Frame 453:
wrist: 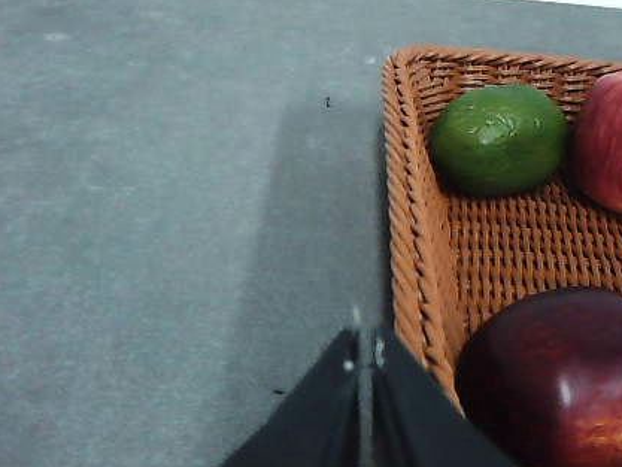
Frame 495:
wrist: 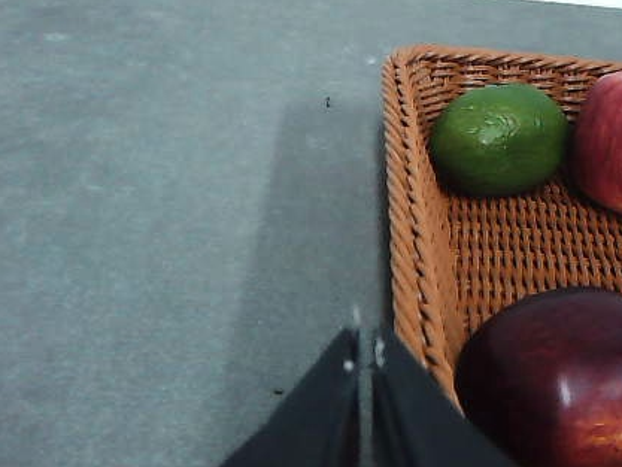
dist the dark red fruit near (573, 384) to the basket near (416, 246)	7.1 centimetres
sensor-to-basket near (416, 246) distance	23.6 centimetres
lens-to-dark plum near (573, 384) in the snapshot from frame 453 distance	18.8 centimetres
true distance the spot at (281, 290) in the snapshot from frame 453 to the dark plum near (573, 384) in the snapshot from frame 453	15.1 centimetres
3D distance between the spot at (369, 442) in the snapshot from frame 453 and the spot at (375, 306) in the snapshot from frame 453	16.2 centimetres
